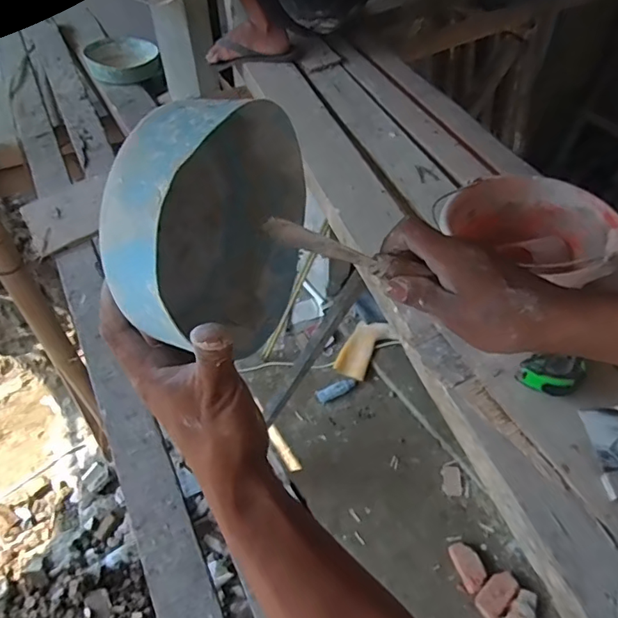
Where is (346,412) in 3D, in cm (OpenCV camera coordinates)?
(20.9, 57.7, 284.0)

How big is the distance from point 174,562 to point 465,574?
207.1 cm

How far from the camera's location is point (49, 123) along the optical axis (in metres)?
1.161

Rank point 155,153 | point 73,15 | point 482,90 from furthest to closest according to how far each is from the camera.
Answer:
point 482,90 > point 73,15 > point 155,153

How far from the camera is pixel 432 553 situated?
235.3 centimetres

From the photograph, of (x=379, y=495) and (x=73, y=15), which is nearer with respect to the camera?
(x=73, y=15)

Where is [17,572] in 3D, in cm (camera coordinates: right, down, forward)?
(-128.4, 116.0, 224.1)

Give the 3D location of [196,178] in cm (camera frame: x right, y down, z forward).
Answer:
(-7.7, -8.9, 34.8)

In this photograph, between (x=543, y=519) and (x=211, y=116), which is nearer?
(x=211, y=116)

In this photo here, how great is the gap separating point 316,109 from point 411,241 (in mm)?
933

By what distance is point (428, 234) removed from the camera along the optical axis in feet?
1.156

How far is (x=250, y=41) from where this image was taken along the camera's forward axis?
4.242 ft

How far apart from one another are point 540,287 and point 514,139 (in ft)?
6.254

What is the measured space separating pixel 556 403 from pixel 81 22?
1635mm

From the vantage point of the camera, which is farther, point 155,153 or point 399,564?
point 399,564

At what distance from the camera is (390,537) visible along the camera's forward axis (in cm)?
241.2

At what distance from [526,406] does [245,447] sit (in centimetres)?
51.4

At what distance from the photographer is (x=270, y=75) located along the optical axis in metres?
1.289

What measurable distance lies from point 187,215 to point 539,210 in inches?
25.17

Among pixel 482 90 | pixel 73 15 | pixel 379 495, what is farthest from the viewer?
pixel 379 495

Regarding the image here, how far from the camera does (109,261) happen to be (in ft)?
0.908

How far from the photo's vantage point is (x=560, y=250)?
76.1 cm

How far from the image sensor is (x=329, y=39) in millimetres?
1397
